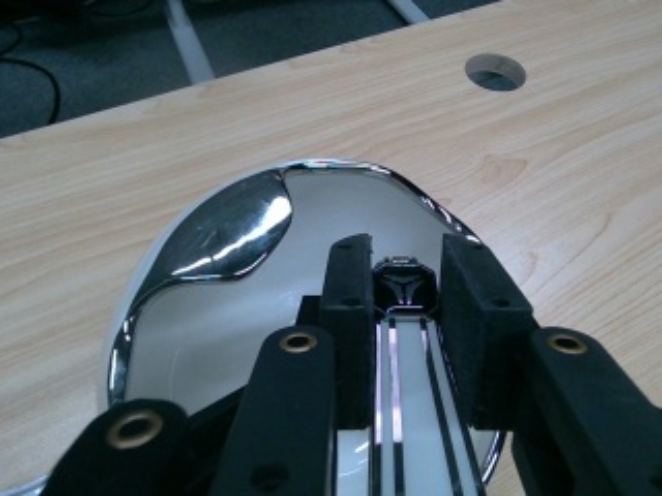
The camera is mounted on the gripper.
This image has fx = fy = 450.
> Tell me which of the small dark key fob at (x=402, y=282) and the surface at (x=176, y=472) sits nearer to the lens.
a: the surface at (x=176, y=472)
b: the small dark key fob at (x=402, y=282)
a
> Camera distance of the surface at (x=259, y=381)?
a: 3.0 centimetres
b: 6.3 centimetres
b
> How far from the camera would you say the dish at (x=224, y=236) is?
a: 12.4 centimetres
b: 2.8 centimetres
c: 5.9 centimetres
a
